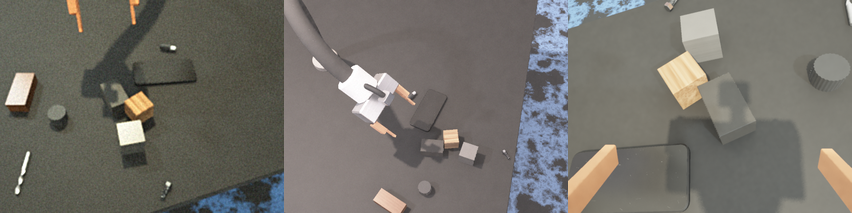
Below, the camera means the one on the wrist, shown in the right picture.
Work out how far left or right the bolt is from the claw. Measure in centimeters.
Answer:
7.7 cm left
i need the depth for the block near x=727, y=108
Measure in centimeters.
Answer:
22.8 cm
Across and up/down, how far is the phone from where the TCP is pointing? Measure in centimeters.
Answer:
8.0 cm left, 9.3 cm down
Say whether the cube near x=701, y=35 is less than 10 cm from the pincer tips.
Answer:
nope
